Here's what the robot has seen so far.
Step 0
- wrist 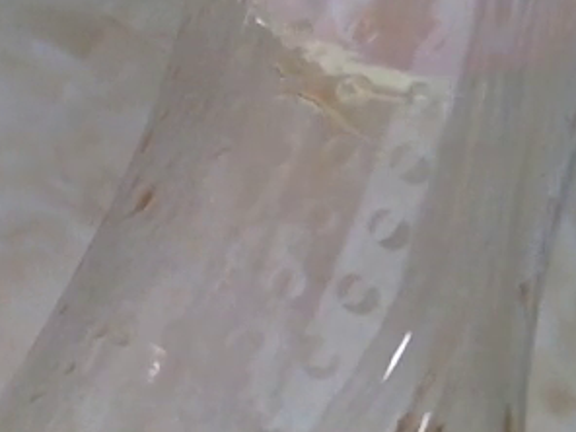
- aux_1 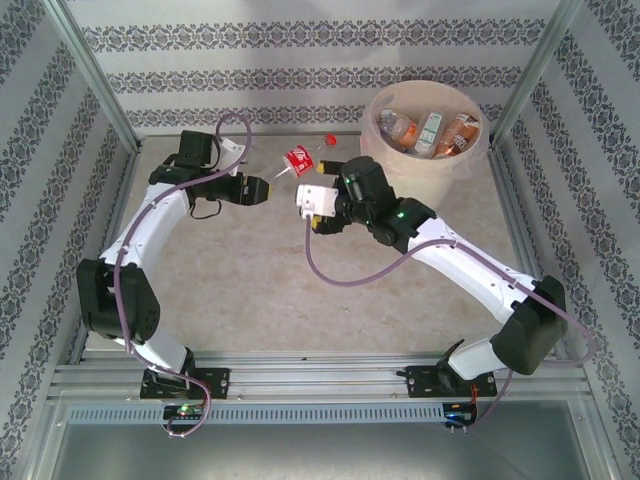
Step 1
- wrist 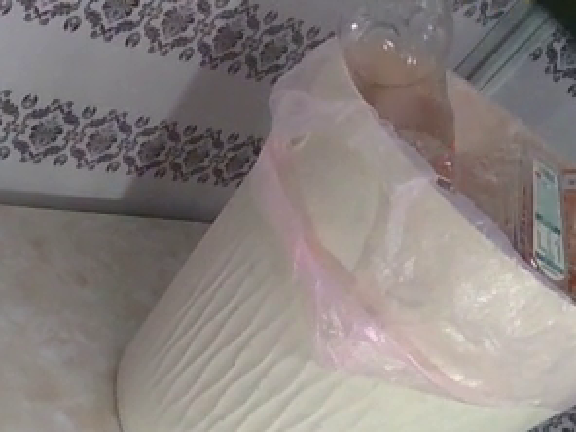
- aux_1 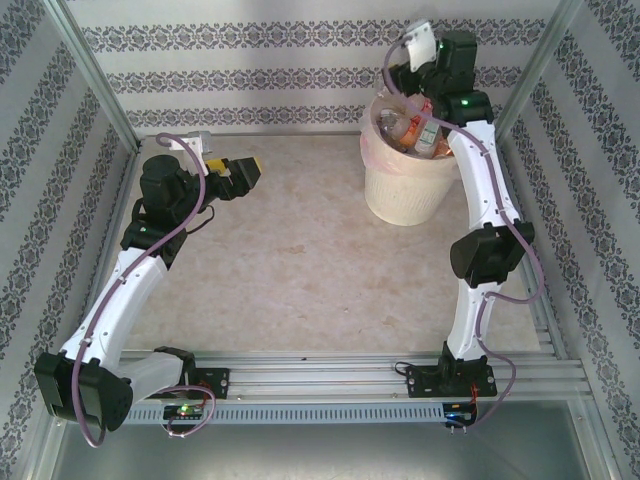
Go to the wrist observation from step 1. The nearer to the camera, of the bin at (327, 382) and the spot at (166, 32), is the bin at (327, 382).
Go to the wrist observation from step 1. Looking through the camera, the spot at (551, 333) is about 0.390 m away.
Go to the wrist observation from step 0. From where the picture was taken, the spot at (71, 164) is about 0.330 m away.
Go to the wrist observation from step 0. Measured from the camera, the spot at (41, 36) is 0.340 m away.
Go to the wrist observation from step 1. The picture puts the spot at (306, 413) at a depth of 0.452 m.
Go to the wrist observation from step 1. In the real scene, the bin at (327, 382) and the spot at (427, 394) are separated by 0.053 m, point to point.
